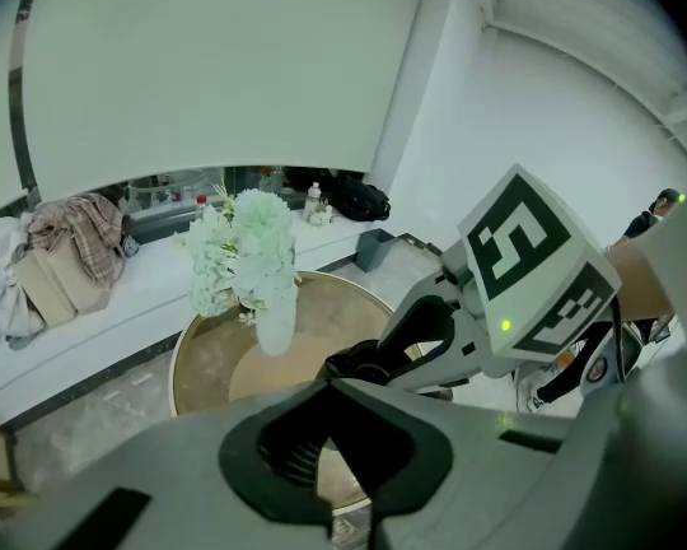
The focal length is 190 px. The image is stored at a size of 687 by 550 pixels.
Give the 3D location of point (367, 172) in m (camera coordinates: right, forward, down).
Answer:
(0.185, 1.361, -0.766)

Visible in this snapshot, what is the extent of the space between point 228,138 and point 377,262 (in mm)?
1278

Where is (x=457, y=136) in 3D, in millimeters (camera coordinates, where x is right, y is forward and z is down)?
(1222, 1674, -1458)

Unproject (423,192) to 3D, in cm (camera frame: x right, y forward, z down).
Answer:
(88.7, 200.7, -91.0)

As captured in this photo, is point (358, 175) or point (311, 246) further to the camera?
point (358, 175)

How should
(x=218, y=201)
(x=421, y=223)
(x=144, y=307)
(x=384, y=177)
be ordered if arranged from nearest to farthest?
(x=144, y=307)
(x=218, y=201)
(x=384, y=177)
(x=421, y=223)

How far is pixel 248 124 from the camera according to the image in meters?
0.598

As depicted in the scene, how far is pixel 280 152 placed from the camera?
2.558ft

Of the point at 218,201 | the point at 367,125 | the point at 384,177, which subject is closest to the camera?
the point at 218,201

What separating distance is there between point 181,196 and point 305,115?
2.691 feet

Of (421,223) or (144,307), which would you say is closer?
(144,307)

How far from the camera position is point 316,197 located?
1.051 m

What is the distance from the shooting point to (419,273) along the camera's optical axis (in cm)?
181.9

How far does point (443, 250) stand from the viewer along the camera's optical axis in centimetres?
226.9

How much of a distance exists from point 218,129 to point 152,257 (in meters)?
0.543

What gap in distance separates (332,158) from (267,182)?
49.9cm

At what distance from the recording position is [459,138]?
5.473 ft

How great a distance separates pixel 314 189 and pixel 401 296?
0.983 m

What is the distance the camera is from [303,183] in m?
1.446

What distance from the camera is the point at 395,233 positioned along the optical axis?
203.2cm

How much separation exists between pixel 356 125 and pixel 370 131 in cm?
15.9

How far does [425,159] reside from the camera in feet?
5.097

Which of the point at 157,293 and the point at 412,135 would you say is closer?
the point at 157,293
